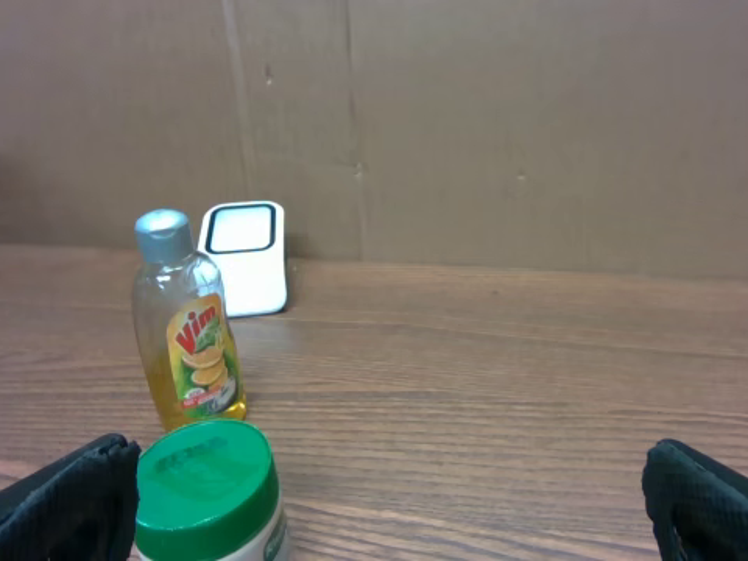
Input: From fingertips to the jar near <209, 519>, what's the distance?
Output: 15.3 cm
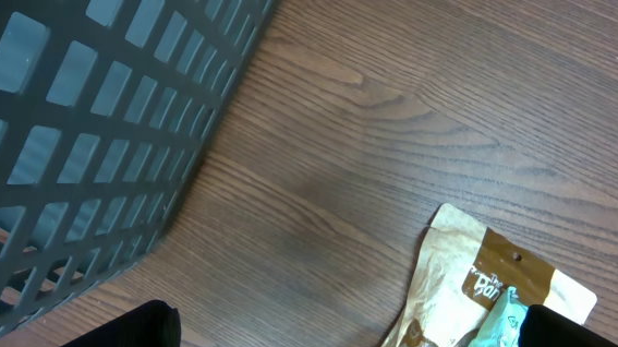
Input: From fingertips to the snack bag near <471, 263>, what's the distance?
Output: 22.1 cm
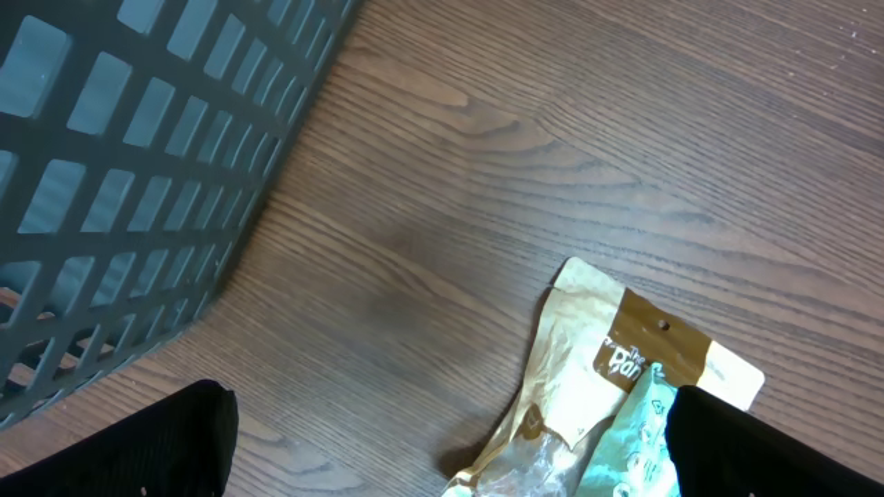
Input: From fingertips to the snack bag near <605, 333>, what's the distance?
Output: 22.2 cm
